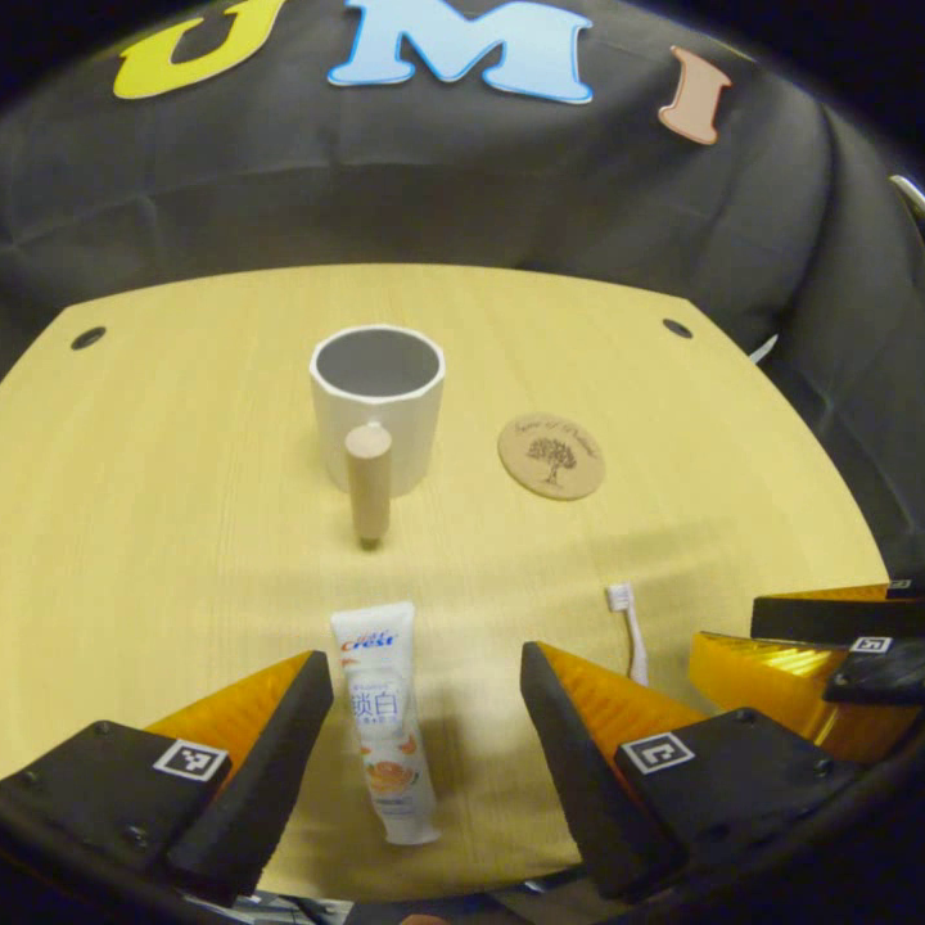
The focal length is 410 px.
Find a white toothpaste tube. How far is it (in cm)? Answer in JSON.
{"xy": [362, 657], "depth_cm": 16.7}
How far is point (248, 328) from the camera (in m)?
0.400
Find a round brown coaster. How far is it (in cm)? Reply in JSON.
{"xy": [551, 454], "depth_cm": 30.4}
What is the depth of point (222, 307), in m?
0.431
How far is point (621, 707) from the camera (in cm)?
8.6
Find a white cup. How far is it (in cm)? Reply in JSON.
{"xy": [374, 364], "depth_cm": 25.6}
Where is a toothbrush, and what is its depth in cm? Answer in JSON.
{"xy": [619, 592], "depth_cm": 22.2}
